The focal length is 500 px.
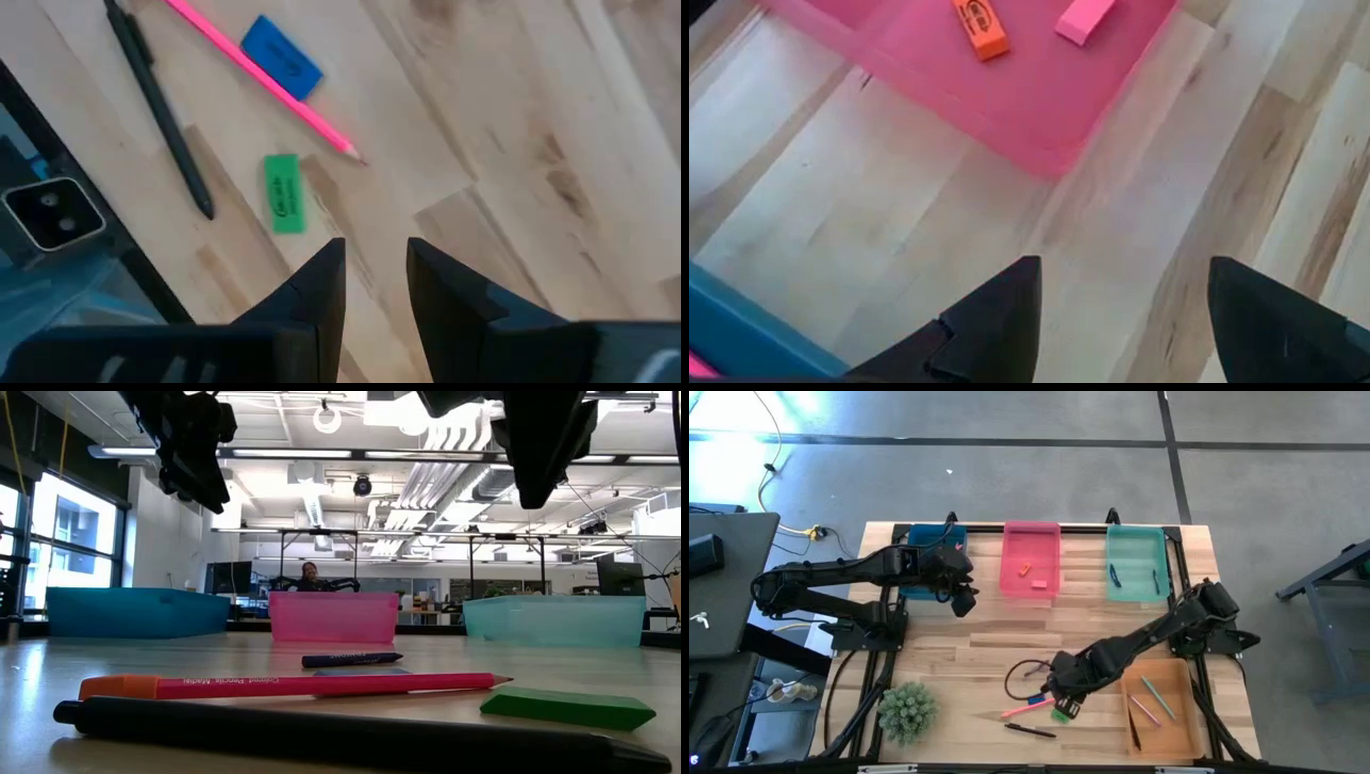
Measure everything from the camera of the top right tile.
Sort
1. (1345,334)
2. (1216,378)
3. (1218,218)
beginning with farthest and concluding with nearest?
(1218,218) → (1216,378) → (1345,334)

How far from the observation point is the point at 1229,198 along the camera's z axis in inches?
11.63

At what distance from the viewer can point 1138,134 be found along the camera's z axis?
30.8cm

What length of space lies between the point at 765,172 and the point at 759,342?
0.093 metres

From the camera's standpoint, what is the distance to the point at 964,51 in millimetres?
324

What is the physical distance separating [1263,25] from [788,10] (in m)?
0.299

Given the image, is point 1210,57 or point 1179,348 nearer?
point 1179,348

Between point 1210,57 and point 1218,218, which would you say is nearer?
point 1218,218

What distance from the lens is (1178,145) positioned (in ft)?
1.003

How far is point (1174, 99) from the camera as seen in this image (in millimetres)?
315

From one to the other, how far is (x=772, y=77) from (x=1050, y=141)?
17.1 centimetres

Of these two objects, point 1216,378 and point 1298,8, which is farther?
point 1298,8

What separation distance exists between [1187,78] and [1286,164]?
0.275 ft

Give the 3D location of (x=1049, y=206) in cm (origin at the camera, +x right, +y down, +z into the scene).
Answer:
(1.2, 0.9, 29.5)

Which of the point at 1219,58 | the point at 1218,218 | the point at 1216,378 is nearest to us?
the point at 1216,378

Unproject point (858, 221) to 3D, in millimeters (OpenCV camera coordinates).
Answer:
(-95, 16, 293)

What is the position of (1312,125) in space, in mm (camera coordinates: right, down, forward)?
(186, -44, 309)

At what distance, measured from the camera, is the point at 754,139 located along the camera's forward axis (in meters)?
0.307

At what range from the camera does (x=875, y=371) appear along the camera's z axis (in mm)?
64

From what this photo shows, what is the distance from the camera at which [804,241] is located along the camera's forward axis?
290 millimetres

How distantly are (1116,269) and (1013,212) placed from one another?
0.068m

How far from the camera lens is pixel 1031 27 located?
0.329 m

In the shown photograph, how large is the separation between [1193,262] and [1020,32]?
0.182 metres
